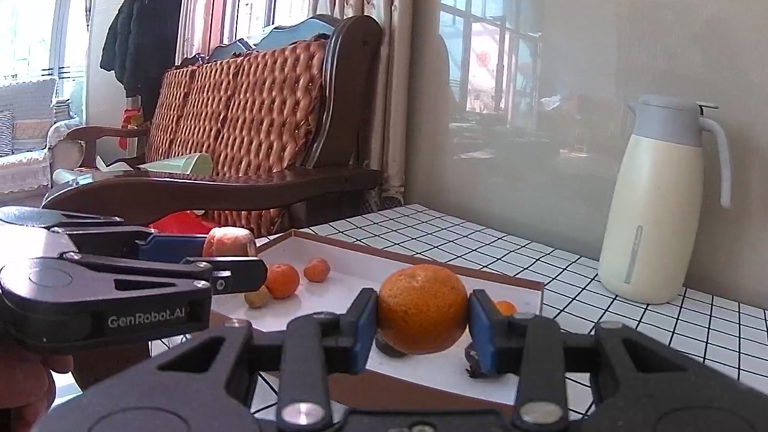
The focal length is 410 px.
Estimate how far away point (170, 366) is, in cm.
6.6
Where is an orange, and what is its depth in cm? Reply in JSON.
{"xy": [423, 300], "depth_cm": 13.2}
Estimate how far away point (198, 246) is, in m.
0.21
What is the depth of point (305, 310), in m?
0.42
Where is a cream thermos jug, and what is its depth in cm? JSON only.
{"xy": [651, 227], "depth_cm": 45.2}
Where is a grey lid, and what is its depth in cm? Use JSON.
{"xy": [651, 100], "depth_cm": 44.7}
